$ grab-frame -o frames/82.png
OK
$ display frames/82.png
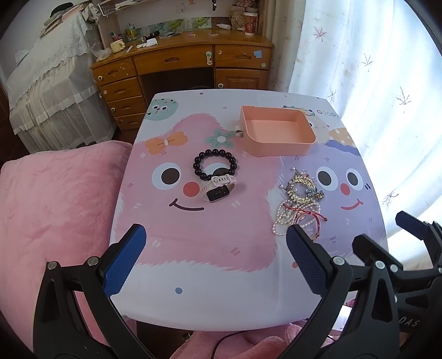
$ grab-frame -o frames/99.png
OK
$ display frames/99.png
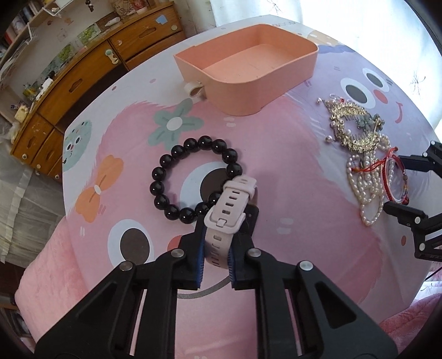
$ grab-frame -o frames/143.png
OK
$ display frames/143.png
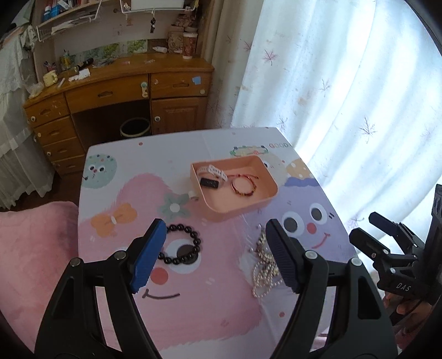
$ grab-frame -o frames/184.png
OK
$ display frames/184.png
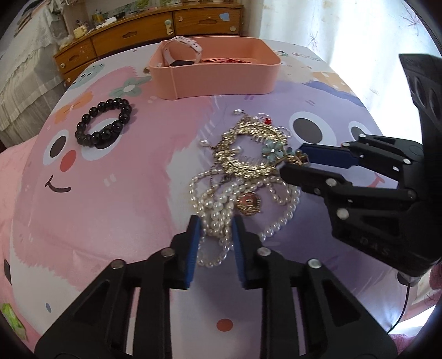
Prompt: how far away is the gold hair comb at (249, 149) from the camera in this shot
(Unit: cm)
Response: about 16.5 cm

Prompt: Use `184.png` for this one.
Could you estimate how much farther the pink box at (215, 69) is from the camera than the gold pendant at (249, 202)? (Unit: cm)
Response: about 3.3 cm

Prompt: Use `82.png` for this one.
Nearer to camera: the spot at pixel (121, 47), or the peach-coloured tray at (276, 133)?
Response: the peach-coloured tray at (276, 133)

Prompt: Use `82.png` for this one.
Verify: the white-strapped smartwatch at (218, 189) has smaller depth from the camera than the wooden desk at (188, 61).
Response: yes

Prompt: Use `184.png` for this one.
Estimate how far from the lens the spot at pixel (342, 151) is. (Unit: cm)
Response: about 11.5 cm

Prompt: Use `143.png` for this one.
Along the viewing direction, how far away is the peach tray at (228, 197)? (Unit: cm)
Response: about 39.3 cm

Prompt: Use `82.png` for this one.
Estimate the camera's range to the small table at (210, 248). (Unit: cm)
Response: about 28.5 cm

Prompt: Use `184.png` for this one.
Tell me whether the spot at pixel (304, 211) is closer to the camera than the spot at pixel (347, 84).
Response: yes

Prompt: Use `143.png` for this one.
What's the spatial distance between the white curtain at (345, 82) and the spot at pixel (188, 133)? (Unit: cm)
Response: about 51.3 cm

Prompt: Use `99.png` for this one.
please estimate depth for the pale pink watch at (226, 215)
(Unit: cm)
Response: about 9.6 cm

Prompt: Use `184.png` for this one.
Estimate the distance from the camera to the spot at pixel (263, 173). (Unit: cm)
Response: about 14.4 cm

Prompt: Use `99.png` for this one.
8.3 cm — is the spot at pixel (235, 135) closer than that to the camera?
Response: no

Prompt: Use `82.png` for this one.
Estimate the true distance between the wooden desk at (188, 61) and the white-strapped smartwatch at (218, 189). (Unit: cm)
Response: about 88.3 cm

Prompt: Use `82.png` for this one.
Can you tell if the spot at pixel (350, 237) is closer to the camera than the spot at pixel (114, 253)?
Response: no

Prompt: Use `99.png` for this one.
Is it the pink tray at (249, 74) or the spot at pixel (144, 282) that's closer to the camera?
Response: the spot at pixel (144, 282)

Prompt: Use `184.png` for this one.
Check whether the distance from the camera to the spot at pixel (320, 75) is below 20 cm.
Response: no

